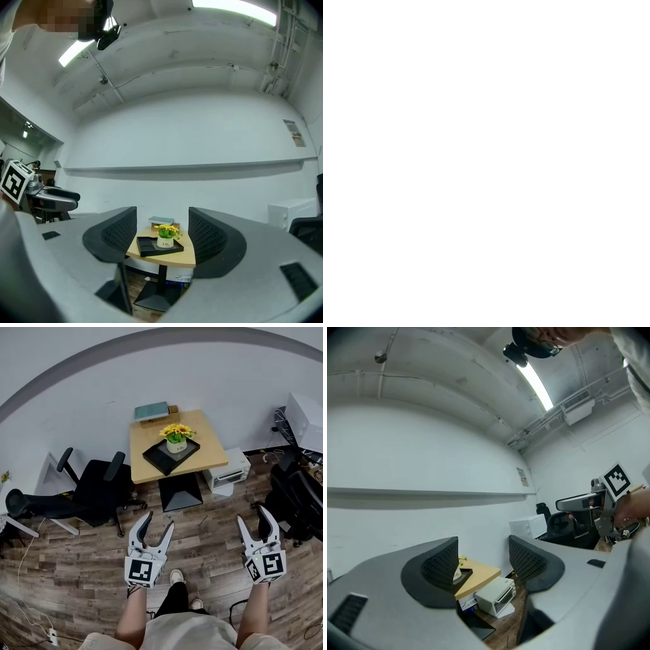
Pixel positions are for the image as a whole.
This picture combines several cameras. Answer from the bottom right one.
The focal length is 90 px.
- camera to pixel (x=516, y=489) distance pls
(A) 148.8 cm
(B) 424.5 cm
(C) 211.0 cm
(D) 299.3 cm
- C
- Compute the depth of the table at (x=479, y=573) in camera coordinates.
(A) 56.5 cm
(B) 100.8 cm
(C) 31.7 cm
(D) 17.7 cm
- A
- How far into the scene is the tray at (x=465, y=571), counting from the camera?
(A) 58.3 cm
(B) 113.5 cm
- A
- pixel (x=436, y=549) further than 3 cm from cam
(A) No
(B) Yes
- B
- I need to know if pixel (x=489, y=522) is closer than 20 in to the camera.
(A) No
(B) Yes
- A
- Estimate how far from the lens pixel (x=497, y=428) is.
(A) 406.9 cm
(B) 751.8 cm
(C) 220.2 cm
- C
